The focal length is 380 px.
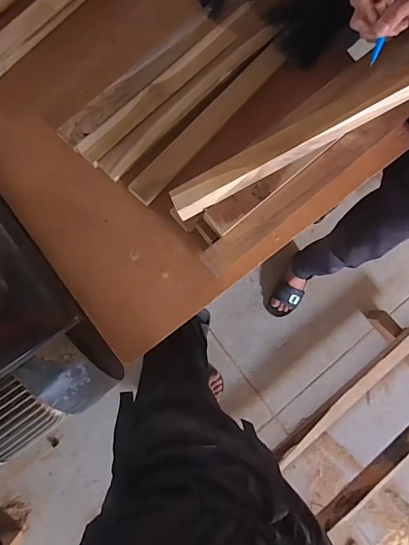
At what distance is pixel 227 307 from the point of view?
4.615ft

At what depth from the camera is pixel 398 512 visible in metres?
1.454

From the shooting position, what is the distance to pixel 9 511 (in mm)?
1291

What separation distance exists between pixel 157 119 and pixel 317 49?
1.078 feet

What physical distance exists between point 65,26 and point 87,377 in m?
0.639

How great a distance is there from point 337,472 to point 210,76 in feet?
4.702

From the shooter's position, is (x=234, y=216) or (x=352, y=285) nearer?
(x=234, y=216)

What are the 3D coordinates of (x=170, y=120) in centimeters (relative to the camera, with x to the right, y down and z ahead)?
(-5.7, -25.5, 61.4)

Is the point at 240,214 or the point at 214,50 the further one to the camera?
the point at 214,50

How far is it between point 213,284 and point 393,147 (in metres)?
0.416

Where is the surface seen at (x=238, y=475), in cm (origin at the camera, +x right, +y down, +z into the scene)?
(4.2, 25.3, 49.0)

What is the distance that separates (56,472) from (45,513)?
5.26 inches

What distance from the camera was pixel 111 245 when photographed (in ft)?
1.998

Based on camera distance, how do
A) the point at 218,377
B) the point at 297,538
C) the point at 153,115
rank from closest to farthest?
1. the point at 297,538
2. the point at 153,115
3. the point at 218,377

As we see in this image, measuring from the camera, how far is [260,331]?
1.433 meters

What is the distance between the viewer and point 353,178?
67.0 centimetres

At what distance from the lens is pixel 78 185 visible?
0.600 metres

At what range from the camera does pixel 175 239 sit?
24.22 inches

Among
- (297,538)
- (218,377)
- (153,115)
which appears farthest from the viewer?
(218,377)

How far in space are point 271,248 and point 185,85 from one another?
310mm

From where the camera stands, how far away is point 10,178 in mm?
578

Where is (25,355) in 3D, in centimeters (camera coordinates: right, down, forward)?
(-26.5, 12.1, 56.3)
